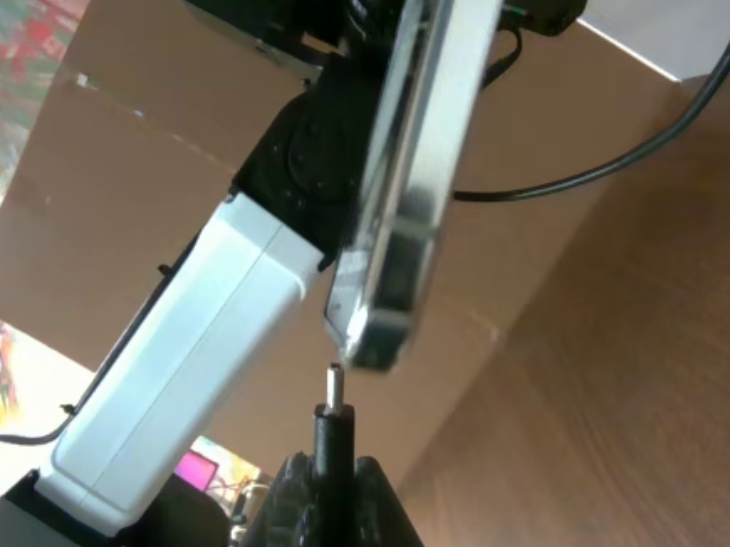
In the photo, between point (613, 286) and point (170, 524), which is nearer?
point (170, 524)

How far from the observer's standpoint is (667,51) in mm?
688

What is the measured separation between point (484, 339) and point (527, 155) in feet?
0.895

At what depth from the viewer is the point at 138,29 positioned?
746 millimetres

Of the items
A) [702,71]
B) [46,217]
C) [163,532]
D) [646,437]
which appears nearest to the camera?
[163,532]

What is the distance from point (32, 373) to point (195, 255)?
6.899 ft

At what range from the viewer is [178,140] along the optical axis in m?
0.771

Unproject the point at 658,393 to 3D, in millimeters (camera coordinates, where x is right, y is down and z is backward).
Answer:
(247, 101, -466)

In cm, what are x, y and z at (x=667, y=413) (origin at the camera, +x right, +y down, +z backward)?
(24.3, 11.3, -44.6)

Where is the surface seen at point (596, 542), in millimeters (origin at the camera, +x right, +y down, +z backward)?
(185, 216, -438)

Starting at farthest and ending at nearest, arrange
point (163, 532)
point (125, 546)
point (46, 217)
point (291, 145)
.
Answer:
1. point (46, 217)
2. point (163, 532)
3. point (125, 546)
4. point (291, 145)

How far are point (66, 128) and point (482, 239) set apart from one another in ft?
2.035

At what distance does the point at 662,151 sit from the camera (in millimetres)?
681

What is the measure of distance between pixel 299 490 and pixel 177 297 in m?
0.191

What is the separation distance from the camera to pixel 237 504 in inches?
83.49

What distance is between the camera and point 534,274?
2.610 ft

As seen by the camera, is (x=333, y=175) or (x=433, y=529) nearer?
(x=333, y=175)

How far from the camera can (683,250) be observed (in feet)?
1.772

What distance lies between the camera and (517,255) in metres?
0.793

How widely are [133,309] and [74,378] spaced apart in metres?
1.397

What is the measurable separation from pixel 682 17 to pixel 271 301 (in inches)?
23.21

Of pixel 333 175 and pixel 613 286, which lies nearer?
pixel 333 175

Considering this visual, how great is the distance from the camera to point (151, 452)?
10.27 inches
